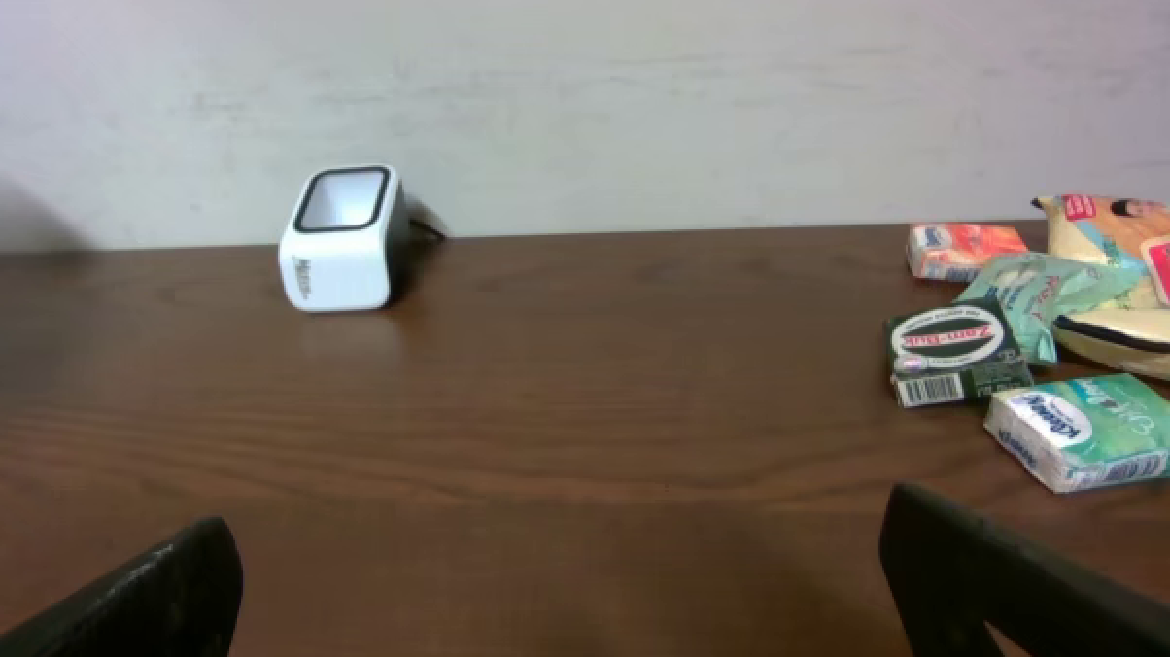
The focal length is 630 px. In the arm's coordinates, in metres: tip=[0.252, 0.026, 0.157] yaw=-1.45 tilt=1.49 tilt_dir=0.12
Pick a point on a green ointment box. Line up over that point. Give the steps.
Green ointment box: at (957, 360)
Where the gripper would land: below the picture
Error right in the picture ≈ 0.220 m
Error up in the picture ≈ 0.231 m
Picture right, in the arm's axes = (cos(yaw), sin(yaw)) = (cos(-1.45), sin(-1.45)) = (0.121, -0.993)
Picture up, in the arm's axes = (-sin(yaw), cos(yaw)) = (0.993, 0.121)
Move = error right · picture right + error up · picture up = 0.220 · (0.121, -0.993) + 0.231 · (0.993, 0.121) = (0.256, -0.191) m
Goal = tip + move = (0.252, 0.026) + (0.256, -0.191) = (0.508, -0.165) m
Distance to move = √(0.256² + (-0.191)²) = 0.319 m
Lined up before the move (within 0.02 m)? 0.319 ≥ 0.02, so no
